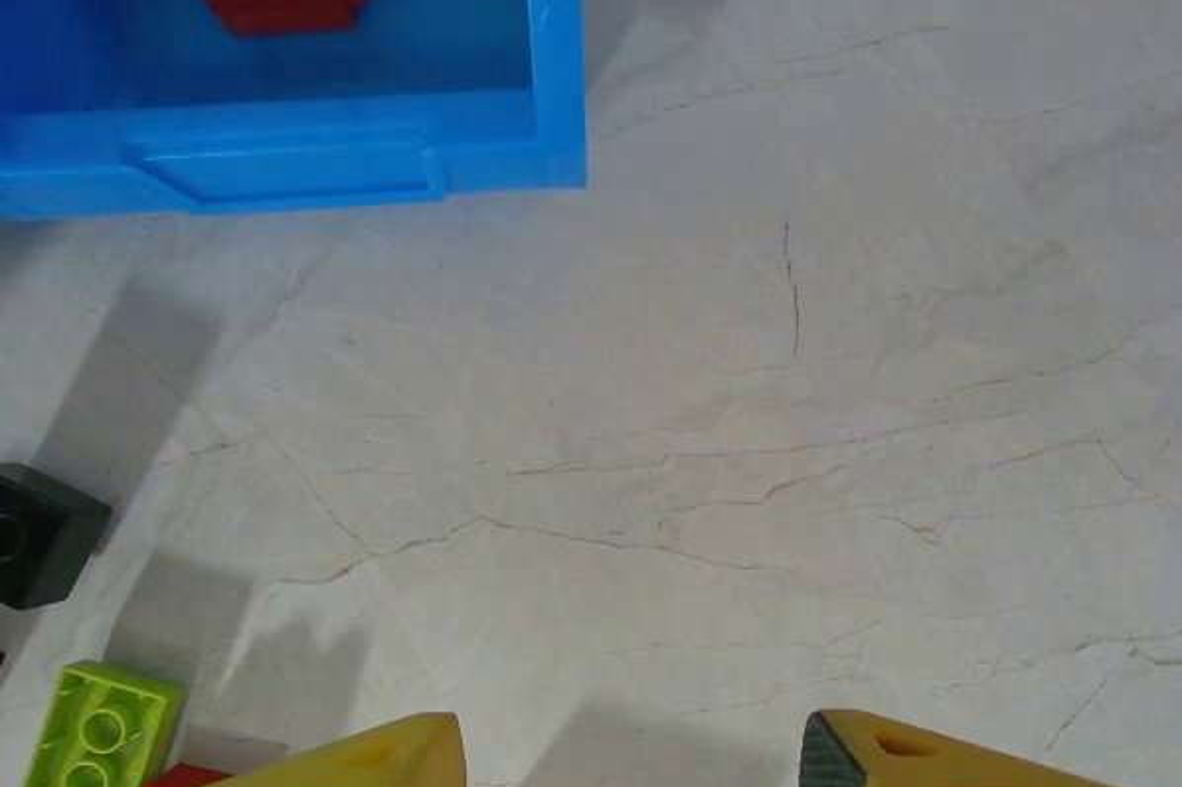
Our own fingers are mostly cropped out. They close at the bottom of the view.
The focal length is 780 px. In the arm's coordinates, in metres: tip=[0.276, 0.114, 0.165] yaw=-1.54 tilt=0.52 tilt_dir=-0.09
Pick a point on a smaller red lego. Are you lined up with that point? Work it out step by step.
Smaller red lego: pixel (182, 776)
Spot straight below the gripper: (602, 601)
Gap right in the image ≈ -0.127 m
Gap up in the image ≈ -0.050 m
Image right, in the arm's axes = (cos(yaw), sin(yaw)) = (cos(-1.54), sin(-1.54)) = (0.031, -1.000)
Image up, in the arm's axes = (-sin(yaw), cos(yaw)) = (1.000, 0.031)
Move = gap right × image right + gap up × image up = -0.127 × (0.031, -1.000) + (-0.050) × (1.000, 0.031) = (-0.054, 0.125) m
Target = tip + move = (0.276, 0.114) + (-0.054, 0.125) = (0.222, 0.239) m
Length of the move = √((-0.054)² + 0.125²) = 0.136 m
Lined up (within 0.02 m)? 0.136 ≥ 0.02, so no
